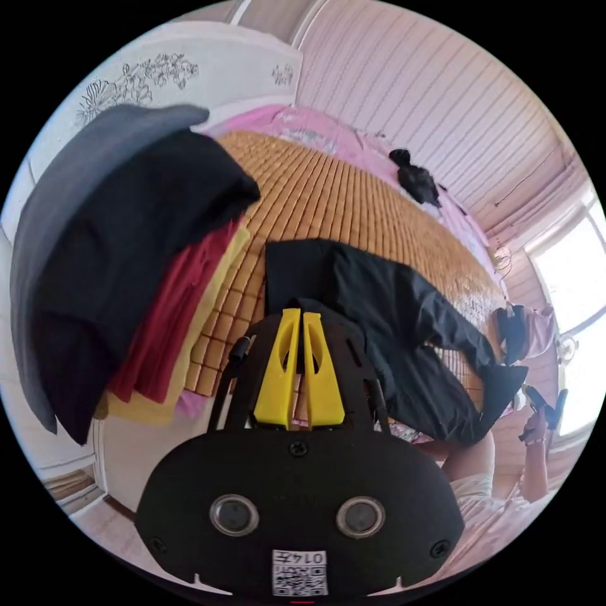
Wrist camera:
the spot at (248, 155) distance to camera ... 388 millimetres.
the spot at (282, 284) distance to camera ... 276 millimetres.
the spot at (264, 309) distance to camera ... 259 millimetres.
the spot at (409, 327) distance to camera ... 307 millimetres.
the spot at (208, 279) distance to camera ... 179 millimetres.
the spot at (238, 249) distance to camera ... 218 millimetres.
